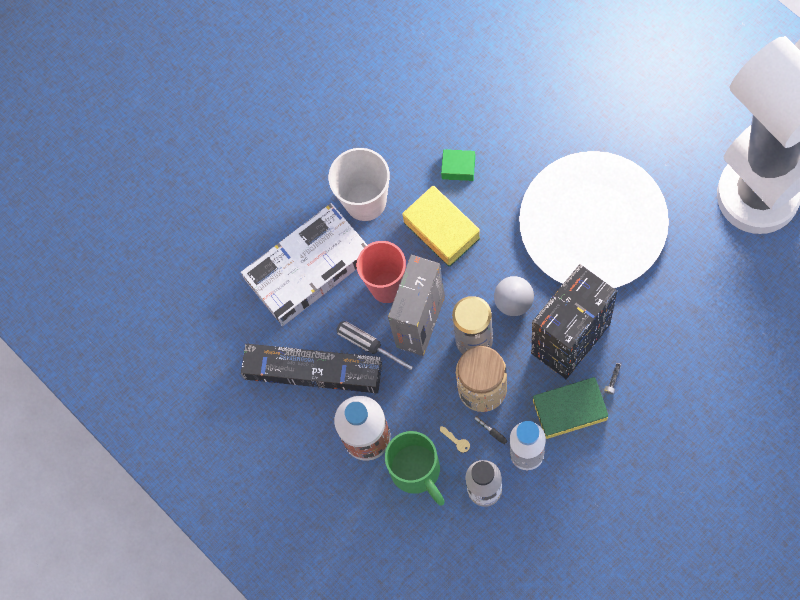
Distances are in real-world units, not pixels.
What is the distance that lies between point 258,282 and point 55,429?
817mm

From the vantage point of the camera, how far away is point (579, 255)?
220.1 cm

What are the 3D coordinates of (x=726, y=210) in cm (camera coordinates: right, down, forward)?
(46.8, -12.8, 218.1)

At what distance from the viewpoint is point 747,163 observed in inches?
81.24

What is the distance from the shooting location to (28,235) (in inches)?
89.69

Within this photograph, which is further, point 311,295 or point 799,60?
point 311,295

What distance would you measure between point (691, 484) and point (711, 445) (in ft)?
0.204

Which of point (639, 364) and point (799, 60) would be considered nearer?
point (799, 60)

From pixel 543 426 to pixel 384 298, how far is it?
291 millimetres

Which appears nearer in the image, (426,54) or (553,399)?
(553,399)

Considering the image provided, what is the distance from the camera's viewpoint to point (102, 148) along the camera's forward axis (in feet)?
7.584

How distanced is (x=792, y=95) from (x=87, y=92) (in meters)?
1.100

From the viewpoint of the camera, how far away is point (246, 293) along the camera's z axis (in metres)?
2.226

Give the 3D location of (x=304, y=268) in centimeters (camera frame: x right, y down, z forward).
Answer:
(-13.7, -4.5, 218.9)

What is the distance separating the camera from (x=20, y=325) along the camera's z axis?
2237 millimetres

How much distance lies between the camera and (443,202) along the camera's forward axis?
2.204 metres

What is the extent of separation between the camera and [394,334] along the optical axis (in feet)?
6.940
